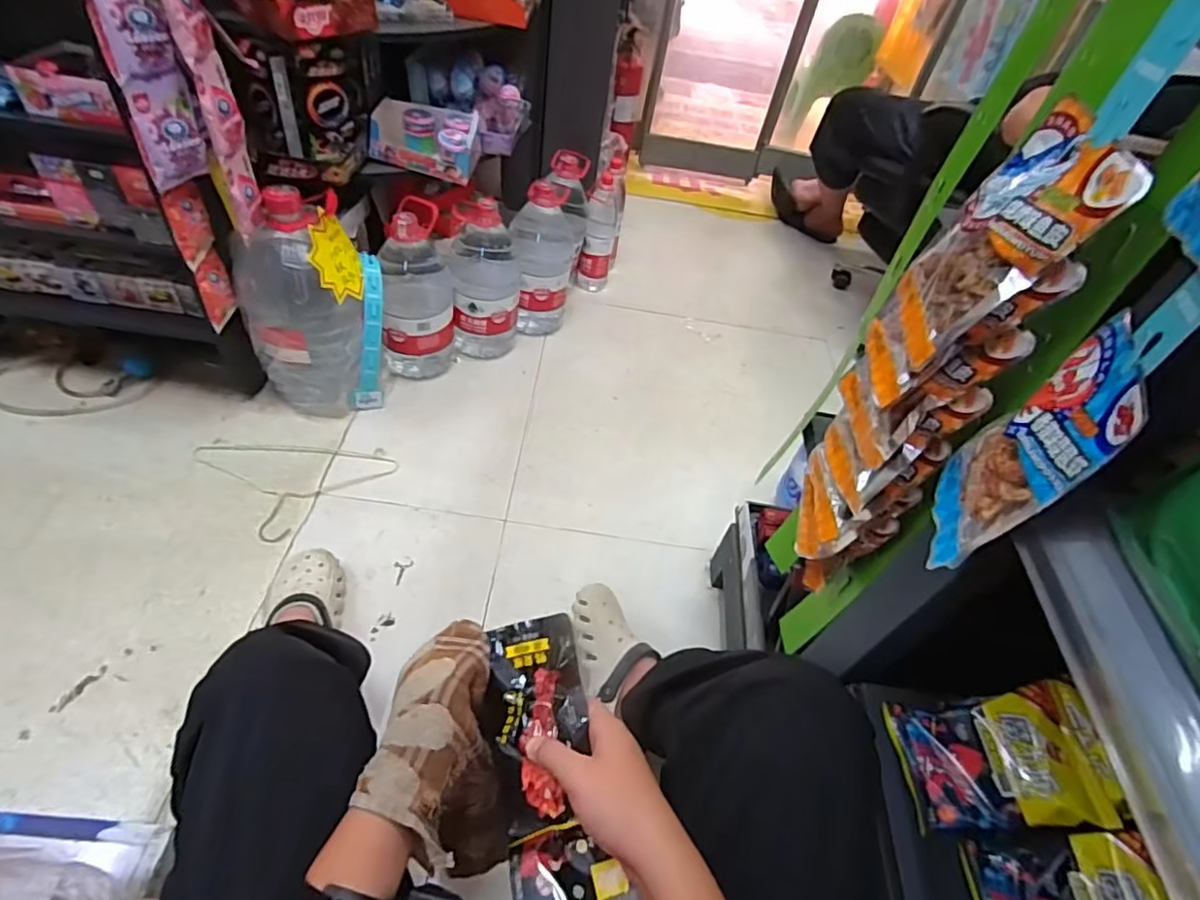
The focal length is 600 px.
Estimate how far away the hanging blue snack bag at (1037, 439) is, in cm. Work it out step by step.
Endpoints: (927, 560), (1142, 371)
Physical span ~ 18.4 cm
Apparent span = sqrt((1142 - 927)**2 + (560 - 371)**2) = 286 px
Distance from the camera = focal length * physical span / apparent span = 600 * 18.4 / 286 = 38.6 cm
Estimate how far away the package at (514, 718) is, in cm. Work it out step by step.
Endpoints: (518, 621), (557, 831)
Physical span ~ 16.7 cm
Apparent span = sqrt((557 - 518)**2 + (831 - 621)**2) = 214 px
Distance from the camera = focal length * physical span / apparent span = 600 * 16.7 / 214 = 46.8 cm
